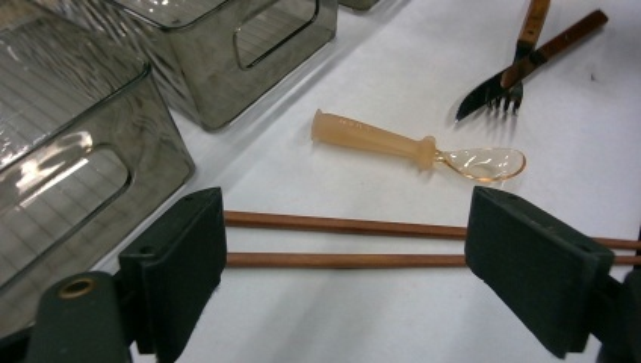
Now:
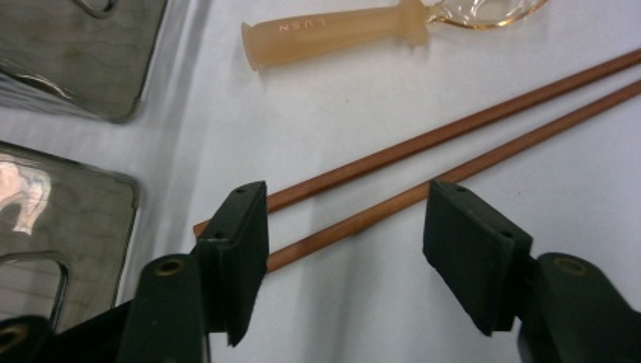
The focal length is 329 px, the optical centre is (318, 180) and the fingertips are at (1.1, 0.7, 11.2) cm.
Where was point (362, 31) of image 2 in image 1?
[391, 146]
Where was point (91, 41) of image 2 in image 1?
[226, 77]
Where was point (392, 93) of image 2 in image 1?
[394, 191]
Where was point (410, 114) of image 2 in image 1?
[401, 209]
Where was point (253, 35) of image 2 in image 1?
[321, 118]
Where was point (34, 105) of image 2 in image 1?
[167, 96]
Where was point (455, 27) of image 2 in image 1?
[452, 171]
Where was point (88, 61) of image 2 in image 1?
[217, 87]
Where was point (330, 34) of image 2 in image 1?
[370, 138]
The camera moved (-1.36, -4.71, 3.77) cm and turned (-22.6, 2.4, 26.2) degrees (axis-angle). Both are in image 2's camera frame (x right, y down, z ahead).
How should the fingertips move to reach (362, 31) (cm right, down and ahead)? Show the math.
Same point in image 1: (391, 146)
Lens distortion: small
With the camera's turn undone = (391, 146) rotated by (22.6, -2.4, -26.2) degrees = (329, -25)
Shift in y = -25 − 31 = -56 px
Pixels from centre = -25 − 180 = -205 px
Depth = (focal length × move down − pixels from centre × move ahead) ÷ shift = (329 × (-4.71) − (-205) × 3.77) ÷ (-56) = (-1549.59 − (-772.85)) ÷ (-56) = -776.74 ÷ (-56) = 13.9 cm
Right of the camera = (x − centre x) × depth ÷ focal length = (362 − 318) × 13.9 ÷ 329 = 1.9 cm
Down from the camera = (y − centre y) × depth ÷ focal length = (31 − 180) × 13.9 ÷ 329 = -6.3 cm
From the fingertips = (right, down, depth) − fingertips = (1.9, -6.3, 13.9) − (1.1, 0.7, 11.2) = (0.8, -7.0, 2.7) cm
Between the fingers? no
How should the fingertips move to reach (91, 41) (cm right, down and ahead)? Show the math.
Same point in image 1: (226, 77)
Lens distortion: small
With the camera's turn undone = (226, 77) rotated by (22.6, -2.4, -26.2) degrees = (113, -20)
Shift in y = -20 − 41 = -61 px
Pixels from centre = -20 − 180 = -200 px
Depth = (focal length × move down − pixels from centre × move ahead) ÷ shift = (329 × (-4.71) − (-200) × 3.77) ÷ (-61) = (-1549.59 − (-754)) ÷ (-61) = -795.59 ÷ (-61) = 13.0 cm
Right of the camera ≈ -9.1 cm
Down from the camera ≈ -5.6 cm
From the fingertips = (right, down, depth) − fingertips = (-9.1, -5.6, 13.0) − (1.1, 0.7, 11.2) = (-10.2, -6.3, 1.8) cm
Between the fingers? no
